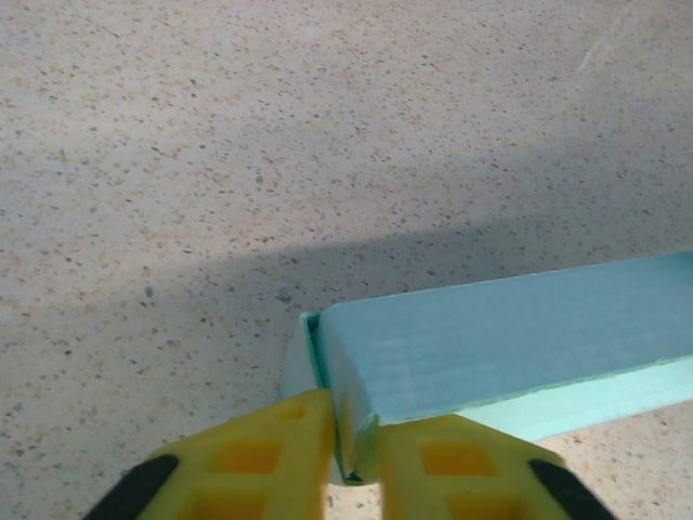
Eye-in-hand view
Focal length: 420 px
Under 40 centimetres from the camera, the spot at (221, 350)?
Yes.
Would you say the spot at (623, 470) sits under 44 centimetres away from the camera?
Yes.
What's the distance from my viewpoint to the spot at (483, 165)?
27.8 centimetres.
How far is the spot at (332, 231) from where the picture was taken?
23.4 centimetres.
